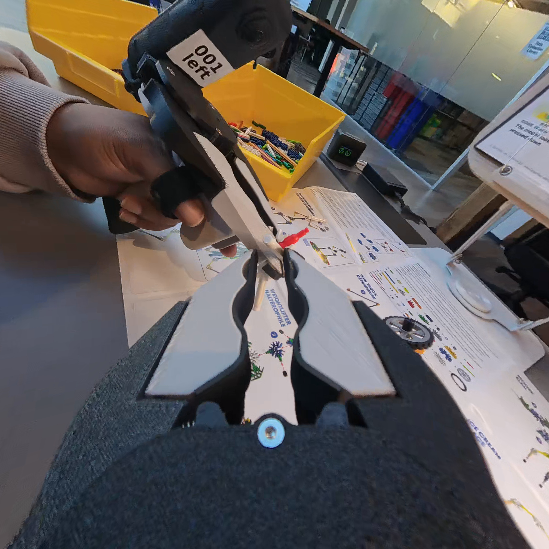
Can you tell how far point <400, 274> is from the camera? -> 36.7 centimeters
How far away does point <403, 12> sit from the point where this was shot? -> 392.3 centimeters
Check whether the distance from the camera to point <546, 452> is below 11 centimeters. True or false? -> False
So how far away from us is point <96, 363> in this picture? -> 15.9 centimeters
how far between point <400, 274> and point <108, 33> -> 63.9 centimeters
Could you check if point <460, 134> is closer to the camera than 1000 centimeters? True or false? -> True
